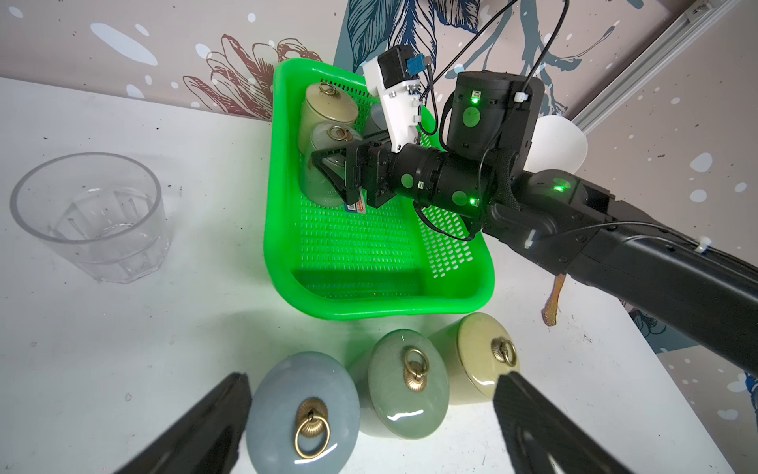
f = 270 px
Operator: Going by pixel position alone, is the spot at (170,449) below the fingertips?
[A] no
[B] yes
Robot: B
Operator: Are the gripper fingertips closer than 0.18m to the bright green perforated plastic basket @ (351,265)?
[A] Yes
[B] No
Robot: B
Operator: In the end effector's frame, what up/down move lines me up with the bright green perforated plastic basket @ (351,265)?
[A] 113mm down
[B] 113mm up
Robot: A
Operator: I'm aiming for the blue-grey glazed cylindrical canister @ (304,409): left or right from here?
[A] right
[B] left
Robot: B
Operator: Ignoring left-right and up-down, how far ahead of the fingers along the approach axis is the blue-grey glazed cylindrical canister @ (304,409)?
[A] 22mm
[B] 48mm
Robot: B
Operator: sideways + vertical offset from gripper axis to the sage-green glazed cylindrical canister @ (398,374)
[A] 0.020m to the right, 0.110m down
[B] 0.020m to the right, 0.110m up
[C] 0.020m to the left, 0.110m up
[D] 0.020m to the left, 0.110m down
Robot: A
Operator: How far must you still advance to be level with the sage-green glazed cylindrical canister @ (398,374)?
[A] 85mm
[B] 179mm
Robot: A
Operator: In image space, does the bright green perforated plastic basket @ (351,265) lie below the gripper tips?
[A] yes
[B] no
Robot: B
